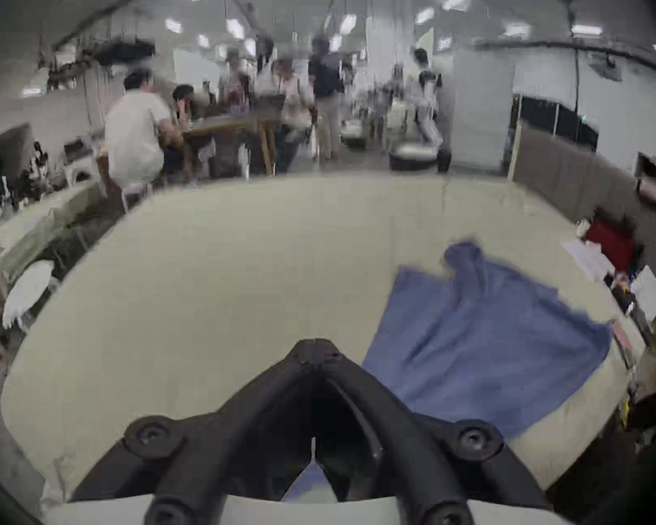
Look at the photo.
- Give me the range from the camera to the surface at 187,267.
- 19.3 inches.
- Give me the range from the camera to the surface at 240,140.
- 77.3 inches.
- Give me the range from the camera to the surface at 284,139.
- 70.4 inches.
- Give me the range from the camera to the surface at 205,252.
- 21.0 inches.
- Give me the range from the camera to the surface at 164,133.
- 47.3 inches.
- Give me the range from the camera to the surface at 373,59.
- 156.7 inches.
